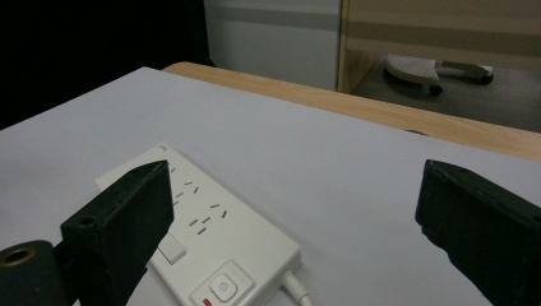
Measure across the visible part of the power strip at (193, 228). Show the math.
Physical span ≈ 8.7 cm
Endpoints: (159, 274), (224, 189)
Span in pixels = √((224 − 159)² + (274 − 189)²) = 107 px
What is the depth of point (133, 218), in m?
0.070
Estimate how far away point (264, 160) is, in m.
0.325
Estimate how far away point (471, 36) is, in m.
1.108
